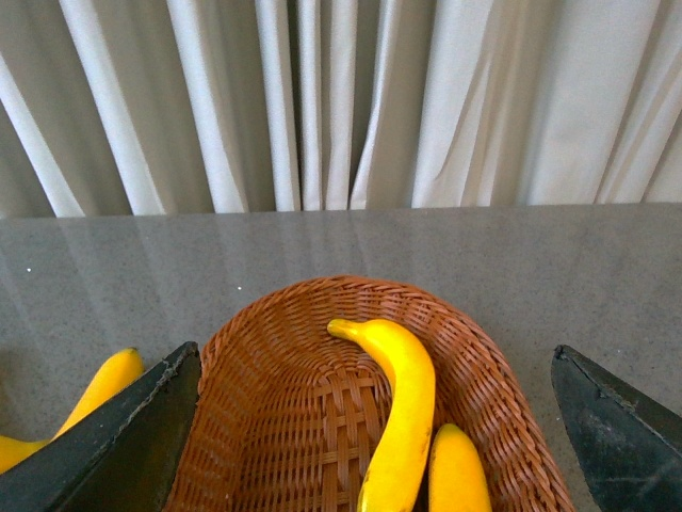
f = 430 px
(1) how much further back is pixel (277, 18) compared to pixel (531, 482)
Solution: 26.4 cm
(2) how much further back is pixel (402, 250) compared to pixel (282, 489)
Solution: 28.4 cm
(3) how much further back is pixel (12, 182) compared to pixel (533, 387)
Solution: 29.1 cm
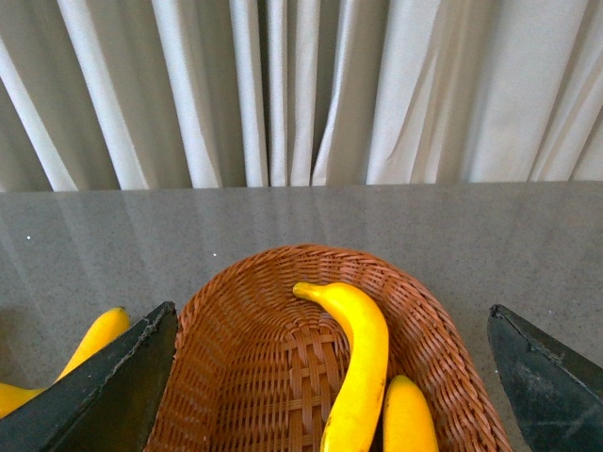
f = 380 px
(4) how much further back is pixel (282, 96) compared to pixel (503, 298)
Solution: 14.4 cm
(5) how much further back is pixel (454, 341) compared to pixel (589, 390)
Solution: 22.7 cm
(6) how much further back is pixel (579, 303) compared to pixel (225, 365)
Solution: 7.9 cm
